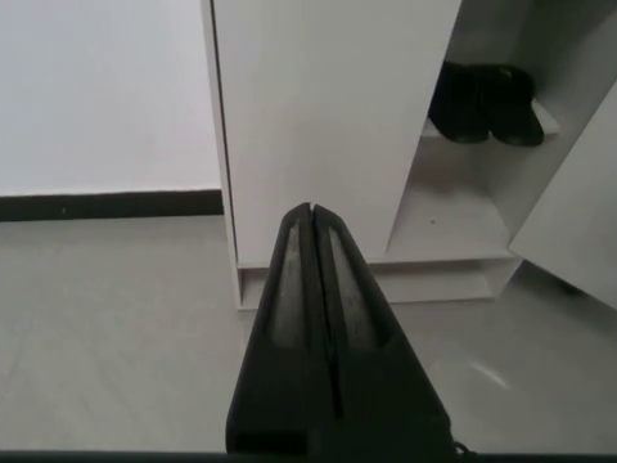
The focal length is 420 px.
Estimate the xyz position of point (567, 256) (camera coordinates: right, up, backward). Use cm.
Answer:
(39.9, -3.9, -67.9)

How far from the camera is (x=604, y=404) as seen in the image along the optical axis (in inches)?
28.48

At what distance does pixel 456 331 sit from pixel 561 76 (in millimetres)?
442

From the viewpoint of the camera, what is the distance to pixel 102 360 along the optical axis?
69.2 cm

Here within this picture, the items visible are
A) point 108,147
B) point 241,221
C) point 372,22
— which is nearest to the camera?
point 372,22

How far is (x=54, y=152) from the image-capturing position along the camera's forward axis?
77.7cm

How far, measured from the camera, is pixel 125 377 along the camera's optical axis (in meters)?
0.677

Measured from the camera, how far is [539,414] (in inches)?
27.61

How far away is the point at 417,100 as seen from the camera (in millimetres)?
492

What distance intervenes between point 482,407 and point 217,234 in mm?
583

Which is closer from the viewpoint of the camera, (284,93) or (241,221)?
(284,93)

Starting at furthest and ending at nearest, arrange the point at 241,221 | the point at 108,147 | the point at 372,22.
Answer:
1. the point at 108,147
2. the point at 241,221
3. the point at 372,22

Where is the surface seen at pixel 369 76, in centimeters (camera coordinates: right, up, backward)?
(6.5, 16.6, -46.0)

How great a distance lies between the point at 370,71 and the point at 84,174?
0.633m

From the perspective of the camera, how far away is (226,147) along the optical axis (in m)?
0.491

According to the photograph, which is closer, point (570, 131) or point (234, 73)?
point (234, 73)

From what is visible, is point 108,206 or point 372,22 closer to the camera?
point 372,22

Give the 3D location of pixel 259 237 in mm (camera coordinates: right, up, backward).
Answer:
(-73, -8, -617)

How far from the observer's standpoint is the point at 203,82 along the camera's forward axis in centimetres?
71.2

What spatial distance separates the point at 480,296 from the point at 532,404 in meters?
0.203

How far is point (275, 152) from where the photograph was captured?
51.1 centimetres

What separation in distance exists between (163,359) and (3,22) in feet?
1.926

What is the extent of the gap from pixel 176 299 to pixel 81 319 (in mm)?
173
